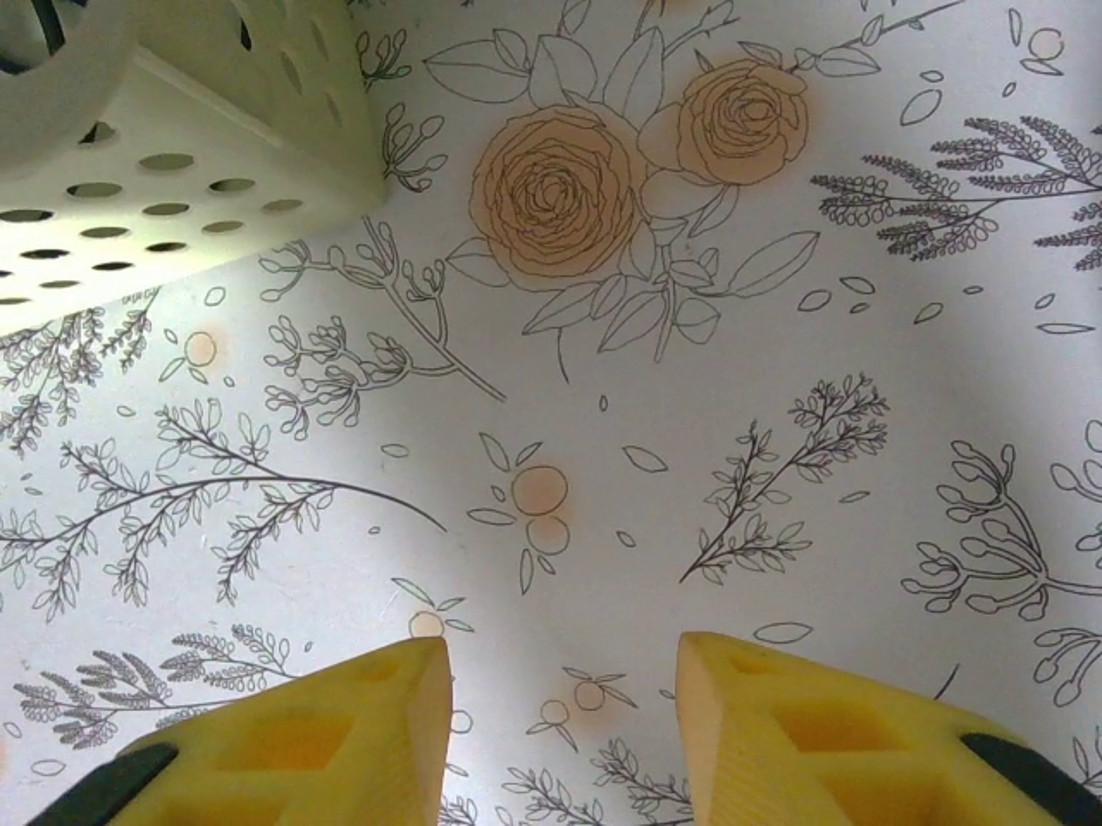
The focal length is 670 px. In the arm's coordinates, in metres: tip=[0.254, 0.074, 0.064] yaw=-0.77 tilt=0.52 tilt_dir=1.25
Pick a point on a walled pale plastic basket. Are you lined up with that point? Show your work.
Walled pale plastic basket: pixel (235, 147)
Going straight down, the gripper lands at: (620, 582)
Error right in the picture ≈ -0.051 m
Error up in the picture ≈ 0.079 m
Picture right, in the arm's axes = (cos(yaw), sin(yaw)) = (cos(-0.77), sin(-0.77)) = (0.718, -0.696)
Picture up, in the arm's axes = (-sin(yaw), cos(yaw)) = (0.696, 0.718)
Move = error right × picture right + error up × picture up = -0.051 × (0.718, -0.696) + 0.079 × (0.696, 0.718) = (0.018, 0.092) m
Goal = tip + move = (0.254, 0.074) + (0.018, 0.092) = (0.272, 0.166) m
Distance to move = √(0.018² + 0.092²) = 0.094 m
Lined up (within 0.02 m)? 0.094 ≥ 0.02, so no
